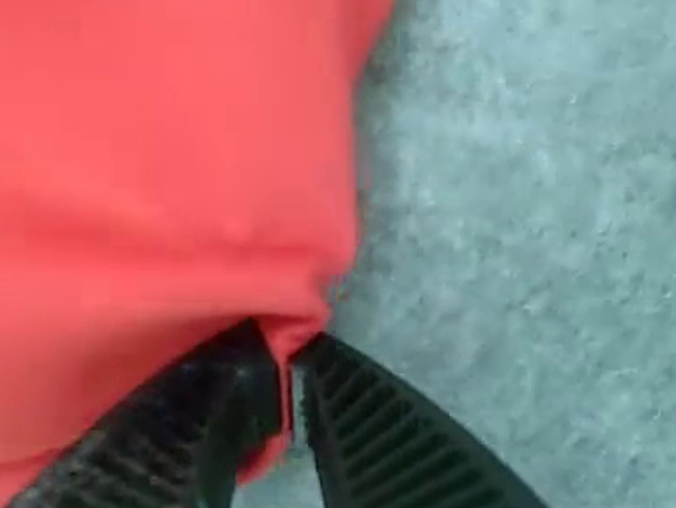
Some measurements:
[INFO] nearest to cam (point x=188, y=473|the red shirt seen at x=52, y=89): point x=188, y=473
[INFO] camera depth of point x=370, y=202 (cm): 12.6
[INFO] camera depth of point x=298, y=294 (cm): 12.0
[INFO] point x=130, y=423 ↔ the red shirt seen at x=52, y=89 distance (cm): 4.9
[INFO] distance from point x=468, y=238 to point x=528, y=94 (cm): 2.5
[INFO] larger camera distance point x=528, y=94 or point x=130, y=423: point x=528, y=94
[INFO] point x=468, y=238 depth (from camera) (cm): 13.1
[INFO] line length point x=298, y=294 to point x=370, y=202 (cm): 1.9
